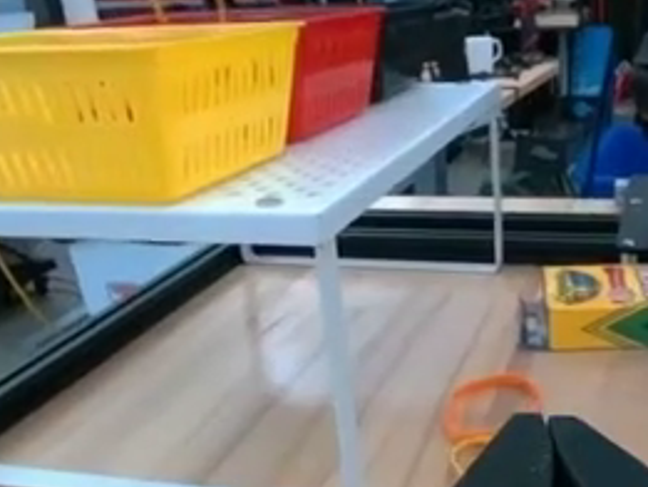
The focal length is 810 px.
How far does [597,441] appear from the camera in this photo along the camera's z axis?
90 millimetres

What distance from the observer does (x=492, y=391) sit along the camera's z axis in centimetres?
42.1

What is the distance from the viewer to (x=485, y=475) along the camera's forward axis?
0.268 feet

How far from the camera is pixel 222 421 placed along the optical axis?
433mm

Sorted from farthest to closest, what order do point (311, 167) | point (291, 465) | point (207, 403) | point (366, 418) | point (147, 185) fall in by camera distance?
point (207, 403) > point (366, 418) > point (291, 465) > point (311, 167) > point (147, 185)

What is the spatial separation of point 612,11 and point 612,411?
11.551 ft

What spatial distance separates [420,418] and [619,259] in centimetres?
24.6

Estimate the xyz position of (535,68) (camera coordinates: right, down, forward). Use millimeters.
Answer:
(600, -497, 2266)

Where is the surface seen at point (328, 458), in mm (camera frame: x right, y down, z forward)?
(3, 103, 384)

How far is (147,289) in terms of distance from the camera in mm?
584

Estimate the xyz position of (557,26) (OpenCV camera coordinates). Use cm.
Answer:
(87.2, -81.1, 297.5)

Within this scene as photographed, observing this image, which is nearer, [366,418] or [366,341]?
[366,418]

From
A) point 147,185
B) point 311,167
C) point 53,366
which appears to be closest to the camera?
point 147,185

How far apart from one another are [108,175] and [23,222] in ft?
0.140

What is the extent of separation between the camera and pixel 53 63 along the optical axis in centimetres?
29.9

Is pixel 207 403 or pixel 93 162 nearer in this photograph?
pixel 93 162

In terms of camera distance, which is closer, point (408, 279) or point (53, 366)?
point (53, 366)

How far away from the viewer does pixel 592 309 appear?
44.7cm

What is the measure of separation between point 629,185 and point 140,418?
45.0cm

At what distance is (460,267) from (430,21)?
0.580ft

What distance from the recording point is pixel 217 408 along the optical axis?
0.446 metres

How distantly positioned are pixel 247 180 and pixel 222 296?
0.908 feet

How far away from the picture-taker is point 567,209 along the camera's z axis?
2.178ft
